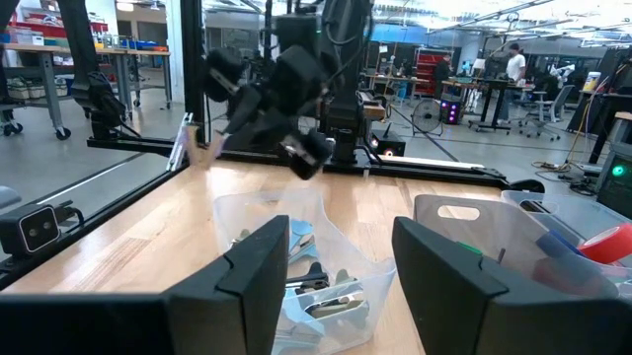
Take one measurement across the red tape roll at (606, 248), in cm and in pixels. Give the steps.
Actual span ≈ 4.2 cm
Edges: (602, 232), (616, 260)
Apparent span = √((616 − 602)² + (260 − 232)²) = 31 px
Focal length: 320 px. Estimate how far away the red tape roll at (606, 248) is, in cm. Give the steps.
Distance from the camera = focal length × actual span ÷ apparent span = 320 × 4.2 ÷ 31 = 43.4 cm
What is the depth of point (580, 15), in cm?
428.0
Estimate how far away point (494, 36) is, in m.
4.572
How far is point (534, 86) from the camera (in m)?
4.557
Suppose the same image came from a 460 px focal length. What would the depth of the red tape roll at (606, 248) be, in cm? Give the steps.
Distance from the camera = focal length × actual span ÷ apparent span = 460 × 4.2 ÷ 31 = 62.3 cm
